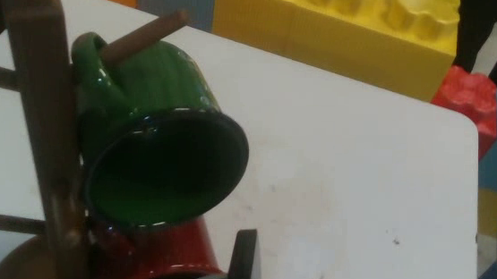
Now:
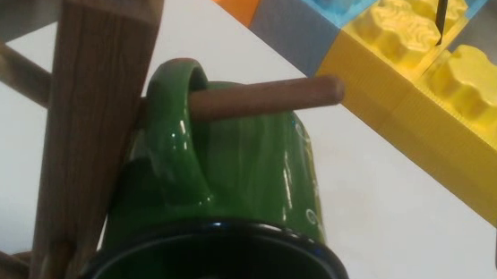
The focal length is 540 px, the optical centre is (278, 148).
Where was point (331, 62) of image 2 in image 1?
[221, 11]
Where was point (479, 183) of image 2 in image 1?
[381, 66]
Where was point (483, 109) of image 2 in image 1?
[359, 3]
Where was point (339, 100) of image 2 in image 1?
[185, 21]
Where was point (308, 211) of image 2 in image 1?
[202, 98]
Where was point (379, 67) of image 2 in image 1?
[262, 0]
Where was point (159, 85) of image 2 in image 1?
[77, 52]
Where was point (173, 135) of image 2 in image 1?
[99, 80]
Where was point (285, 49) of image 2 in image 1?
hidden
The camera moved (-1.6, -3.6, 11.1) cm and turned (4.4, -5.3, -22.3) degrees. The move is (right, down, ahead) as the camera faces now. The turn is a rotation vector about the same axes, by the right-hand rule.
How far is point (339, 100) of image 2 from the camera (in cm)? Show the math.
Same point in image 1: (185, 21)
Lens distortion: small
Without the rotation = (185, 21) rotated by (-4.4, 5.3, 22.3) degrees = (281, 48)
Disparity in x = 281 − 339 = -58 px
Pixels from centre = 281 − 278 = 3 px
Depth = (focal length × move right − pixels from centre × move ahead) ÷ disparity = (540 × (-1.6) − 3 × 11.1) ÷ (-58) = (-864 − 33.3) ÷ (-58) = -897.3 ÷ (-58) = 15.5 cm
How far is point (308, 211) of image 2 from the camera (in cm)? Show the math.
Same point in image 1: (202, 98)
Lens distortion: small
Without the rotation = (202, 98) rotated by (-4.4, 5.3, 22.3) degrees = (268, 124)
Disparity in y = 124 − 211 = -87 px
Pixels from centre = 124 − 148 = -24 px
Depth = (focal length × move down − pixels from centre × move ahead) ÷ disparity = (540 × (-3.6) − (-24) × 11.1) ÷ (-87) = (-1944 − (-266.4)) ÷ (-87) = -1677.6 ÷ (-87) = 19.3 cm
